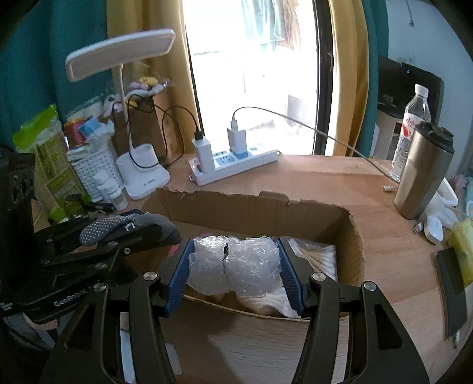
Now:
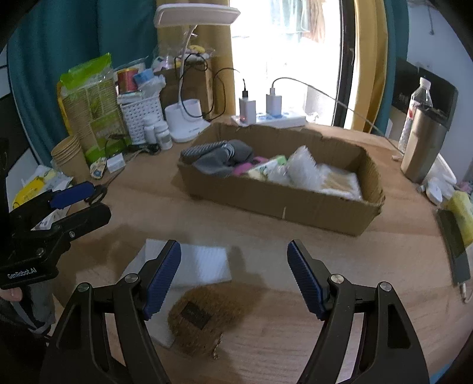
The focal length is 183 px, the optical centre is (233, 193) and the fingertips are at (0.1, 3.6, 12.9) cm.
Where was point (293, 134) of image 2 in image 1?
[249, 199]
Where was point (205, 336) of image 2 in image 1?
out of view
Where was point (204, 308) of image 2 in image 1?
out of view
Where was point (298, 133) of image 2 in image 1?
[255, 198]
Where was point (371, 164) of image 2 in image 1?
[353, 232]
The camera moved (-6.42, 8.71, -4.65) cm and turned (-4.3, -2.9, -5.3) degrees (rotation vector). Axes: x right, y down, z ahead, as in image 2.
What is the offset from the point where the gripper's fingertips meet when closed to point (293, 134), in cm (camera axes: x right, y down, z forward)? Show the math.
Match in image 1: (249, 199)
Lens distortion: too large to triangulate
Estimated depth: about 26.4 cm
Right of the camera: about 9.4 cm
Down from the camera: about -9.2 cm
From the fingertips = (right, down, depth) - fingertips = (9.4, -9.2, 26.4) - (0.1, 3.6, 12.9) = (9.3, -12.8, 13.5) cm
Between the fingers? no
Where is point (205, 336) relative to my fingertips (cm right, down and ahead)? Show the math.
Match in image 1: out of view, so can't triangulate
Estimated depth: about 12.1 cm
Right of the camera: about -2.4 cm
Down from the camera: about 12.5 cm
From the fingertips = (right, down, depth) - fingertips = (-2.4, 12.5, 12.1) - (0.1, 3.6, 12.9) = (-2.5, 8.9, -0.8) cm
Between the fingers? no
